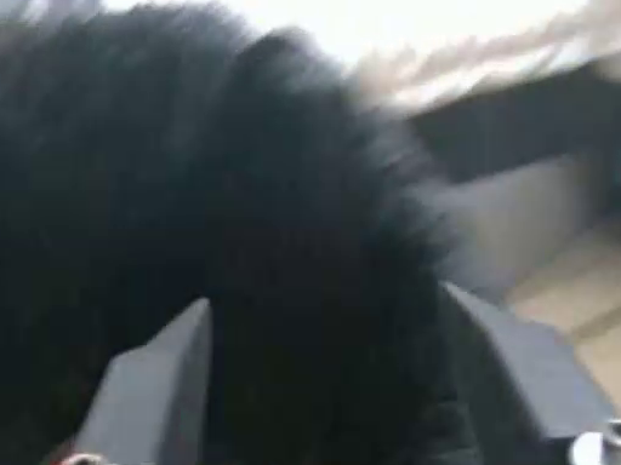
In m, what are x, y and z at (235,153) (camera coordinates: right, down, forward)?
(-0.035, -0.027, 0.276)

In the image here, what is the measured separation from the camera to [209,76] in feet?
0.89

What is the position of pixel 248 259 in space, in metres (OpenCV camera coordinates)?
(-0.030, 0.010, 0.283)

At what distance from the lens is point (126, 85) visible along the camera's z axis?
273 mm

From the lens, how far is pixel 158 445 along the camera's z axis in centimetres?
7.7

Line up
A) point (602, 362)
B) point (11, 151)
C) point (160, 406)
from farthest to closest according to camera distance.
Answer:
point (602, 362), point (11, 151), point (160, 406)

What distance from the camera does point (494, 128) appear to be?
1.07 meters

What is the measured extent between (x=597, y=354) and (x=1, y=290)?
0.92 meters

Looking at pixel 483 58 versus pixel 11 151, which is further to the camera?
pixel 483 58

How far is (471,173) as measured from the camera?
1.06 metres

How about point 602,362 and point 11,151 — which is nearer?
point 11,151

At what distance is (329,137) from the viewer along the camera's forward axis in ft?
0.85

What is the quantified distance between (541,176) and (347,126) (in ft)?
3.39

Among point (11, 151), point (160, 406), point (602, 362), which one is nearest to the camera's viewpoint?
point (160, 406)

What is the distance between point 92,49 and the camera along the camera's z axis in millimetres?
268

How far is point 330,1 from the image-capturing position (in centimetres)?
77.2

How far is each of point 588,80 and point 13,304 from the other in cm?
119.4

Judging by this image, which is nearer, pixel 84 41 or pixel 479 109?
pixel 84 41

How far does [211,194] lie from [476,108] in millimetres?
820

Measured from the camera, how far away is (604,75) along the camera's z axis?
4.091 feet

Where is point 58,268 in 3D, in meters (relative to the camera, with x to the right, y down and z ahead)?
(-0.119, 0.013, 0.277)

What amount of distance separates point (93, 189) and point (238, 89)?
7.7 centimetres

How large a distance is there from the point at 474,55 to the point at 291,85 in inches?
29.03
